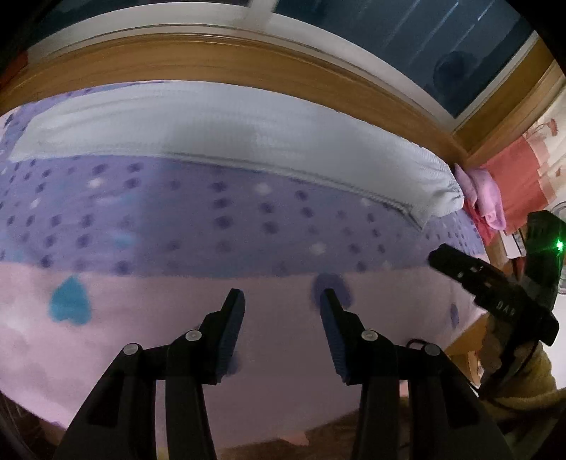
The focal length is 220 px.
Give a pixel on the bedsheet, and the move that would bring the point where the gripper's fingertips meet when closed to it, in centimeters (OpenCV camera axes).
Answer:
(212, 226), offset (-5.7, -4.1, 3.8)

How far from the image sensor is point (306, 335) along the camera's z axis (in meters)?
0.156

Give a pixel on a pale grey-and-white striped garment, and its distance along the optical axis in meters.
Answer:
(248, 131), 0.225 meters

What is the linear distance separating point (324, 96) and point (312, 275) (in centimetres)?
30.1

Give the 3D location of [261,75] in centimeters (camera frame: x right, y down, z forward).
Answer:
(-3.3, -24.0, 26.0)

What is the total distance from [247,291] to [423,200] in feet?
1.018

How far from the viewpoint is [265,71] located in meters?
0.255

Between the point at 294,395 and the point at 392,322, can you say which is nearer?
the point at 294,395

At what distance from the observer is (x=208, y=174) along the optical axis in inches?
7.38

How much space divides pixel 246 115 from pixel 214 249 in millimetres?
175

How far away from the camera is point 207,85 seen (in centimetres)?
23.5

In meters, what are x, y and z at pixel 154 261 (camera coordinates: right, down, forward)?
(-0.096, 0.020, 0.140)

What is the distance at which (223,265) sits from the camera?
0.158 m

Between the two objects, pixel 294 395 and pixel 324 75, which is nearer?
pixel 294 395

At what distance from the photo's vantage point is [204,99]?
0.729 feet

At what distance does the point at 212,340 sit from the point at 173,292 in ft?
0.262

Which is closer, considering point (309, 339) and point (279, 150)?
point (309, 339)

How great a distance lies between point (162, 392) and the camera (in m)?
0.103

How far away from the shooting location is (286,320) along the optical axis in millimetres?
156
